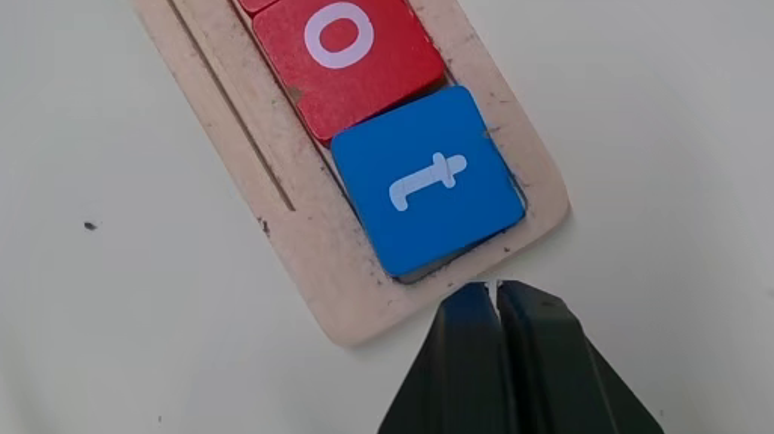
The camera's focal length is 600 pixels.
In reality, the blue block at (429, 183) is 3 cm wide.
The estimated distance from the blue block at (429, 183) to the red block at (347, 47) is 4 cm.
